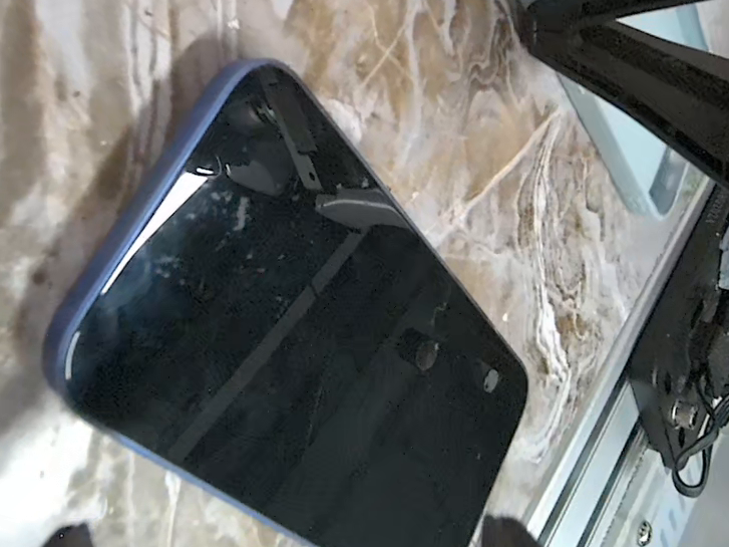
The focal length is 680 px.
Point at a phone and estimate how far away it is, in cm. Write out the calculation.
Pixel: (268, 339)
Opposite edges: (221, 496), (407, 217)
Span in the image = √((407 − 221)² + (496 − 217)²) = 335 px
Physical span ≈ 7.1 cm
Depth = focal length × physical span ÷ span in the image = 680 × 7.1 ÷ 335 = 14.4 cm
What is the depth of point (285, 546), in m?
0.162
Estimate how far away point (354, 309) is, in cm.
15.7
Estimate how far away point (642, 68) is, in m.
0.184
